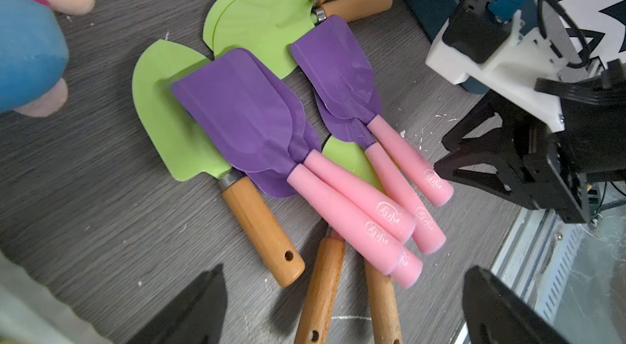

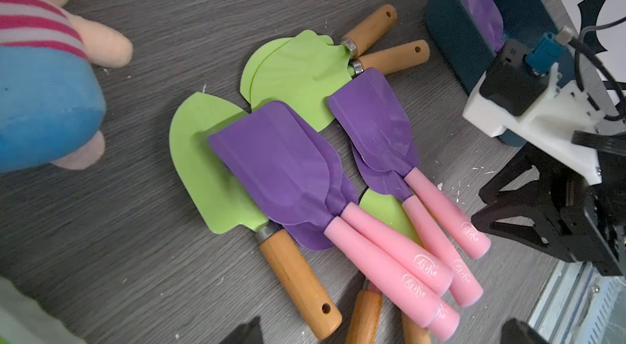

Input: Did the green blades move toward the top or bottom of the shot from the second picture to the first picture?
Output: top
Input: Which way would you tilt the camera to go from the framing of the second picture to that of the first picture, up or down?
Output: down
